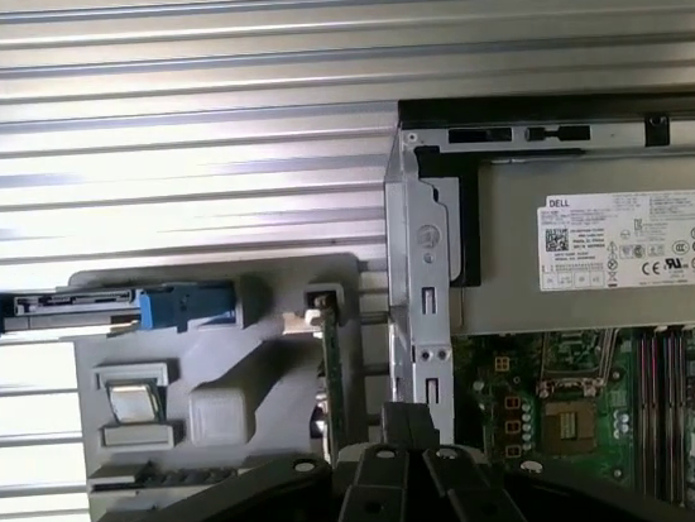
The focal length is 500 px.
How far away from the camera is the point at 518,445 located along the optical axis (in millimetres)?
359

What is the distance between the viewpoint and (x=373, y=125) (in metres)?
0.376

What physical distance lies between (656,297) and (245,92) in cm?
30.5

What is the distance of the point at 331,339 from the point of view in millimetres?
311

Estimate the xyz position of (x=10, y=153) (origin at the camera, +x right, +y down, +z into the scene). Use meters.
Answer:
(-0.253, -0.081, 0.388)

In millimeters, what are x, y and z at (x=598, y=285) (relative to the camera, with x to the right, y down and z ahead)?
(113, 11, 219)

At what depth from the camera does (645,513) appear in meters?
0.086

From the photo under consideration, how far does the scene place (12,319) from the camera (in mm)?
230

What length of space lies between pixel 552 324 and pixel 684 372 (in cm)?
21.1

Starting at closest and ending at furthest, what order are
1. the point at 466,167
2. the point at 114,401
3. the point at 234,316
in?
1. the point at 466,167
2. the point at 234,316
3. the point at 114,401

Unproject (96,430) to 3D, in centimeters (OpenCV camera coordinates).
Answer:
(-18.9, 12.8, 37.7)

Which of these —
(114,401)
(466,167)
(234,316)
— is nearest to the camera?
(466,167)

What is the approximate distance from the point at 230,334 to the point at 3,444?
20.0 cm

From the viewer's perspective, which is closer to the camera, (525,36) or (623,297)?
(623,297)

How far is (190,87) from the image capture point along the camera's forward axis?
38.2 centimetres

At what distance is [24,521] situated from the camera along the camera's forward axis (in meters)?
0.388

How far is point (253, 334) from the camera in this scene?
374mm

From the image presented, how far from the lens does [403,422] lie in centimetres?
14.7

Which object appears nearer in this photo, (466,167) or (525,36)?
(466,167)

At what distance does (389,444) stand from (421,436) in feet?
0.051

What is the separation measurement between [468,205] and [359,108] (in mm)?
196

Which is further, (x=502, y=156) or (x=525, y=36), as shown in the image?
(x=525, y=36)

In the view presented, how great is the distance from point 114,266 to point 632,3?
17.14 inches
